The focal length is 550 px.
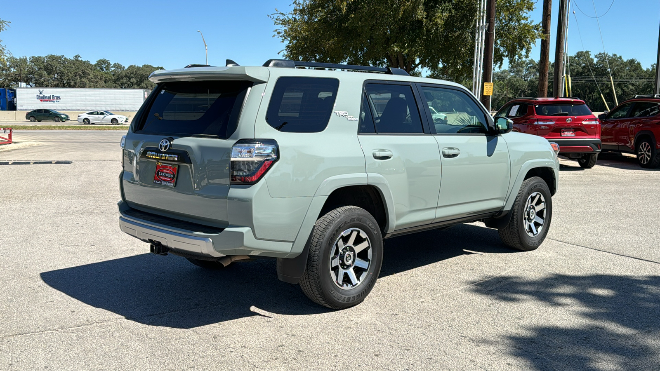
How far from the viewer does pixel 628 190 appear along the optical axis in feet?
35.3

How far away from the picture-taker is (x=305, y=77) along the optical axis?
4.22 metres

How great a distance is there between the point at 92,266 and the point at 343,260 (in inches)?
107

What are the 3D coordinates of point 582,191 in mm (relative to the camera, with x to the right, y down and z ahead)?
(4834, 122, 10609)

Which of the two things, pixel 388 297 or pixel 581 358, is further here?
pixel 388 297

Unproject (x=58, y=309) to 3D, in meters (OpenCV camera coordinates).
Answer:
(-2.12, 0.97, 4.34)

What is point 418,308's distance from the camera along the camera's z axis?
4.43 meters

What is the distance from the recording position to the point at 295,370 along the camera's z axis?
3.37 meters

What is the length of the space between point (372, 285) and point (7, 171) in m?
11.3

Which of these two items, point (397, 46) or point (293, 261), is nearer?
point (293, 261)

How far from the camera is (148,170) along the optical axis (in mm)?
4348

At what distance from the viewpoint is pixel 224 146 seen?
3801 mm

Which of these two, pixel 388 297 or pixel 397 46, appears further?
pixel 397 46

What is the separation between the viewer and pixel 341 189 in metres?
4.41

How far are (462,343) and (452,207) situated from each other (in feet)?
5.75

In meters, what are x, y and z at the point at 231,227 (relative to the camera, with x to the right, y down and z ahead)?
(-0.68, 0.29, 3.79)

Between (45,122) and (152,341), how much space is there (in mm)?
53921

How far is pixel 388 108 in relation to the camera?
4832 millimetres

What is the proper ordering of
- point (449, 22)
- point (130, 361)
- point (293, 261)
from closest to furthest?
point (130, 361), point (293, 261), point (449, 22)

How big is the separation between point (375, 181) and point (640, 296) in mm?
2467

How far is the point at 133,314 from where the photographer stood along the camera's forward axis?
4270mm

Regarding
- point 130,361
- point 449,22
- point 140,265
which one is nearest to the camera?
point 130,361

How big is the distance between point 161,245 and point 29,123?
50907 millimetres
